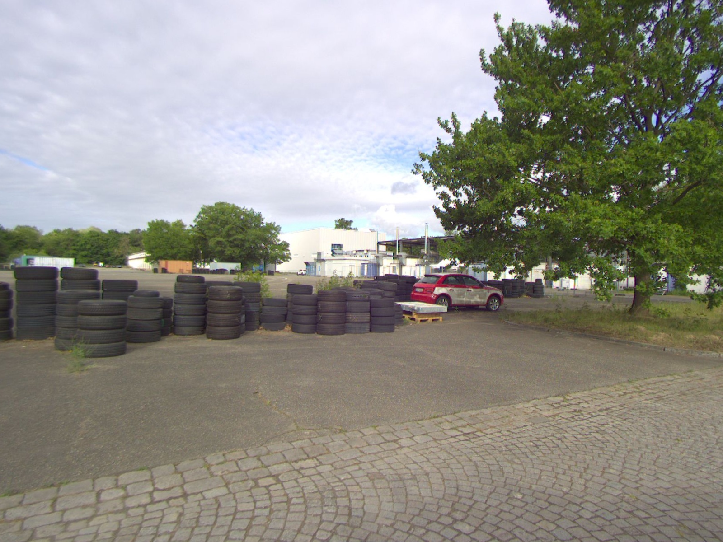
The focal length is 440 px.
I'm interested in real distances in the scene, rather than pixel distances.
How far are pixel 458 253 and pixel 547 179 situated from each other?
3.17m

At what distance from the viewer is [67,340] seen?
721 cm

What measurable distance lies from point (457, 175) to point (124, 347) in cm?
930

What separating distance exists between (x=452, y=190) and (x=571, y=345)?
5895 millimetres

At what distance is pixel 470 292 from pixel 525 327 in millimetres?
5692

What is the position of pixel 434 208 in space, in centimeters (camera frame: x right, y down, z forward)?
(234, -193, 1432)

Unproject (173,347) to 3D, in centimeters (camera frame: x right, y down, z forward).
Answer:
(-321, 125, 761)

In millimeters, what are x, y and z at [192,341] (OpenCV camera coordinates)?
(-3088, 1240, 8172)

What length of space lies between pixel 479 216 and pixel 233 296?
318 inches

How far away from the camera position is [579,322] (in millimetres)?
11873

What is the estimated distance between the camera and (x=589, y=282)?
9204mm

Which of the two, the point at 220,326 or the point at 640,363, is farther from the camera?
the point at 220,326

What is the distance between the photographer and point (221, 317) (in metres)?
8.92

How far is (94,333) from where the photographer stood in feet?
22.3

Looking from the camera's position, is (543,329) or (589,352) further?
(543,329)

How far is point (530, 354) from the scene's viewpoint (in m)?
7.88

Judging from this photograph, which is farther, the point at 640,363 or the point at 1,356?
the point at 640,363

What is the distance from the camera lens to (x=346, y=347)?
26.8 feet

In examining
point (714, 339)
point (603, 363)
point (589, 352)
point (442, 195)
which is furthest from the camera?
point (442, 195)

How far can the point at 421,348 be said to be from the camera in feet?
26.7

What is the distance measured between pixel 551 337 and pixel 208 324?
7.50 m

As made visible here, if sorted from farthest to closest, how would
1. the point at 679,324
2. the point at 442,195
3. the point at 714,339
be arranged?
the point at 442,195 > the point at 679,324 > the point at 714,339

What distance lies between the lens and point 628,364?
731 cm
